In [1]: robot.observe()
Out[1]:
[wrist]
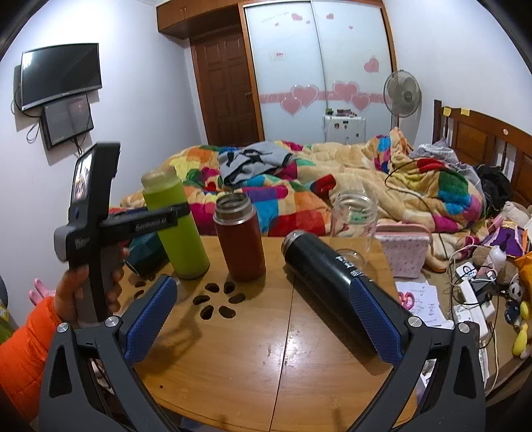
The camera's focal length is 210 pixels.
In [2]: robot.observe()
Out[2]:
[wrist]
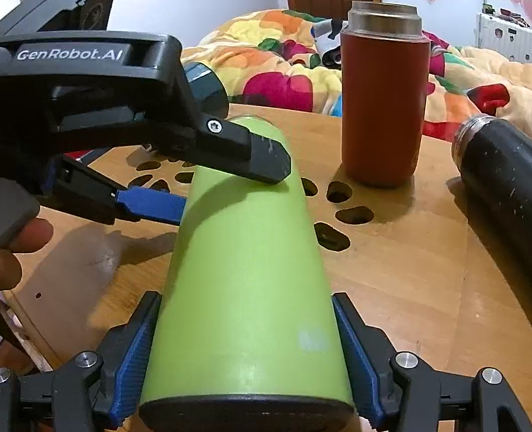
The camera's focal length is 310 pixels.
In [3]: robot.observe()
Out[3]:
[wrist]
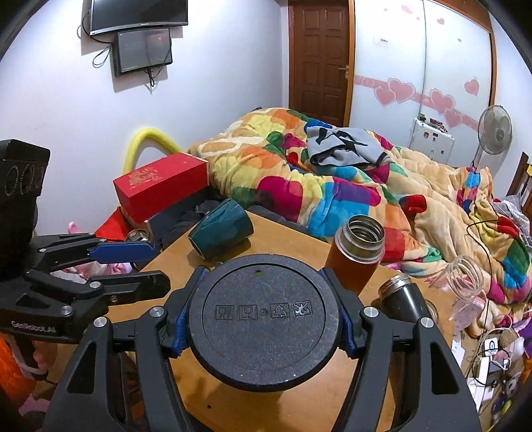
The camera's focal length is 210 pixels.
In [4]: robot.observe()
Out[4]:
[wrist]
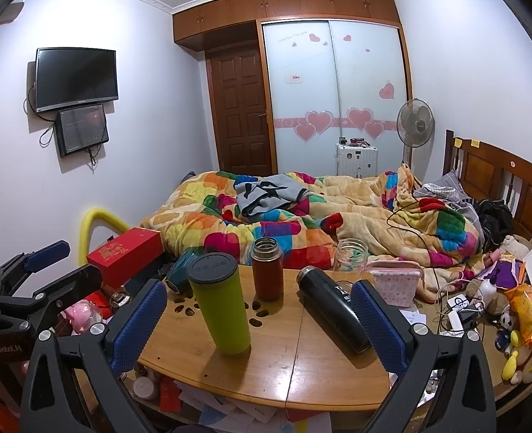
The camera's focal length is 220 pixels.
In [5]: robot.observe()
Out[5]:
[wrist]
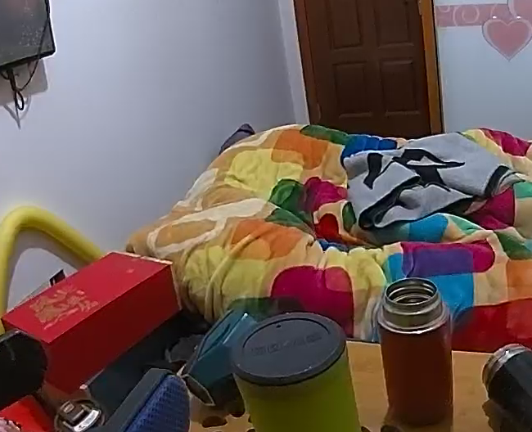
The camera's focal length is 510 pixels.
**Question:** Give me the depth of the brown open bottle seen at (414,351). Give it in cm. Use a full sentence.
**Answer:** The distance from the camera to the brown open bottle seen at (414,351) comes out to 38.0cm.

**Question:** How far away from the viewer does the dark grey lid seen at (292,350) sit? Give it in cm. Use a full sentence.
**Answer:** The estimated depth of the dark grey lid seen at (292,350) from the camera is 26.5cm.

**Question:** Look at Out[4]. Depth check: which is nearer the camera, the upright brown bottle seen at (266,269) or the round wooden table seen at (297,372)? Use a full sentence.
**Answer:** When the upright brown bottle seen at (266,269) and the round wooden table seen at (297,372) are compared by distance to the camera, the closer is the round wooden table.

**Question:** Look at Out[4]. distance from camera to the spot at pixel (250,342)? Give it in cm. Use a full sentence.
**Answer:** The z-distance from the camera to the spot at pixel (250,342) is 31.9cm.

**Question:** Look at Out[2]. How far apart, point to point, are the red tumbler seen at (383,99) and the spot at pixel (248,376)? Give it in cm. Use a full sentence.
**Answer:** The Euclidean distance from the red tumbler seen at (383,99) to the spot at pixel (248,376) measures 17.2cm.

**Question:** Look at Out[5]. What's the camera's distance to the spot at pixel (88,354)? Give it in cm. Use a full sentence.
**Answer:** The camera depth at the spot at pixel (88,354) is 71.1cm.

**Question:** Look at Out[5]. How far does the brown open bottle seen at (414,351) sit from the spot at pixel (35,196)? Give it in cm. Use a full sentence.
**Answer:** The straight-line distance between the spot at pixel (35,196) and the brown open bottle seen at (414,351) is 145.7cm.

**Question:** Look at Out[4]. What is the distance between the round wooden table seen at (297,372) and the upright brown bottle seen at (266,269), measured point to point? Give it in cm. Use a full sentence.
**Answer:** The 3D distance between the round wooden table seen at (297,372) and the upright brown bottle seen at (266,269) comes to 19.6cm.

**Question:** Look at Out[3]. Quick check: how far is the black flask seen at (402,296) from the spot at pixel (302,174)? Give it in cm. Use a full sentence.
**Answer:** The spot at pixel (302,174) lies at a distance from the black flask seen at (402,296) of about 45.7cm.

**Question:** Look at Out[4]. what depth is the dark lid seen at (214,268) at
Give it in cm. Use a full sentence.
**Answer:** The camera is separated from the dark lid seen at (214,268) by 25.9cm.

